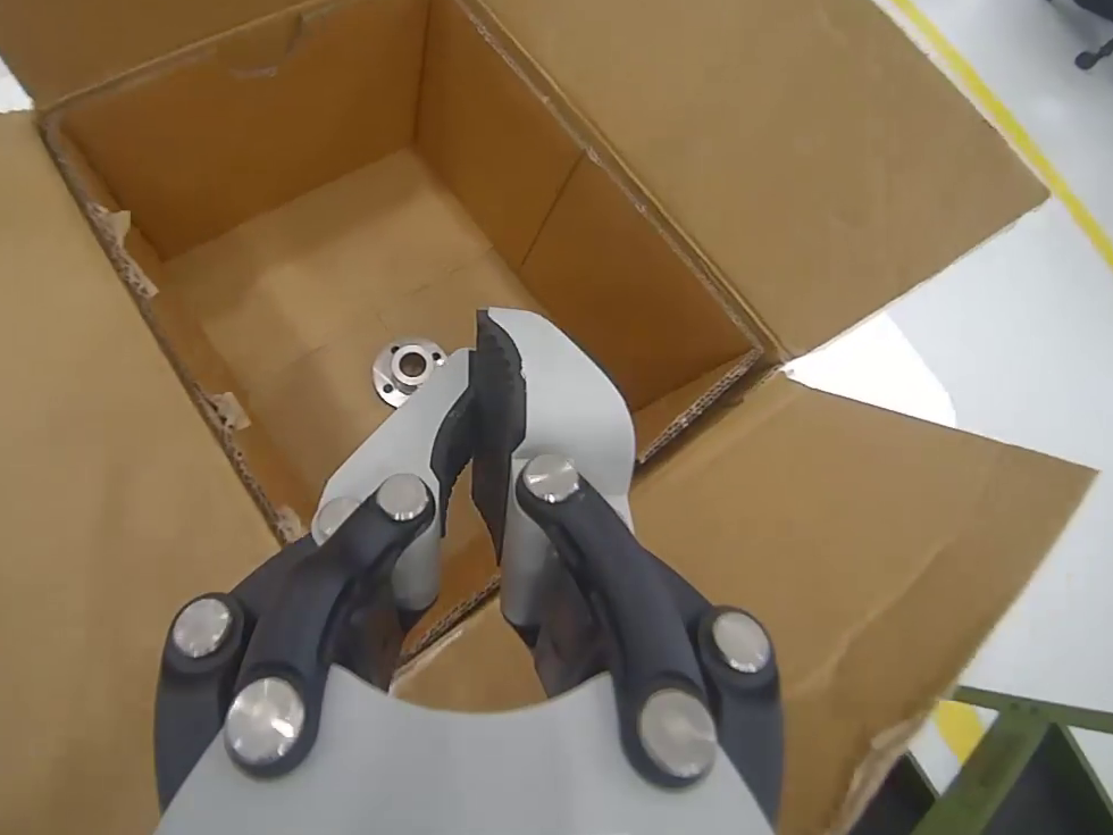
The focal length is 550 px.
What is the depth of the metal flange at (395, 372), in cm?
39.7
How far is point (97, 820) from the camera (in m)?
0.139
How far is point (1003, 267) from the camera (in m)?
1.443
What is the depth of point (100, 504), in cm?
18.0
